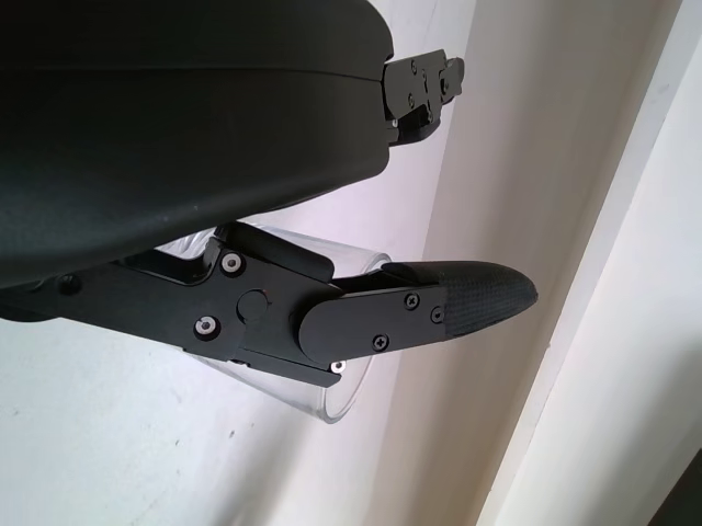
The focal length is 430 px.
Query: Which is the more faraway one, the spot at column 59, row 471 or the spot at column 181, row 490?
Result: spot at column 181, row 490
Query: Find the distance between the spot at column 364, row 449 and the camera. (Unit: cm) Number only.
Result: 65.6
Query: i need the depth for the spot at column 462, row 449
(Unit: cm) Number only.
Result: 68.6
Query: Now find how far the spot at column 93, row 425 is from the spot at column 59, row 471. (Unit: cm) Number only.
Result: 2.3
